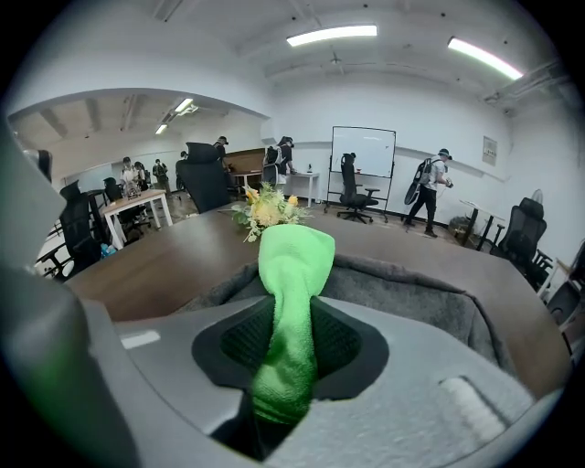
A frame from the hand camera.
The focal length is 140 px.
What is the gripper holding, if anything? A bright green cloth
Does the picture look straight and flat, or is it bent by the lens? Bent, with strong fisheye distortion
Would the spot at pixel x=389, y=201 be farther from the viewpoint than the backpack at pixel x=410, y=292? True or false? True
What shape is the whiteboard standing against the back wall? Rectangular
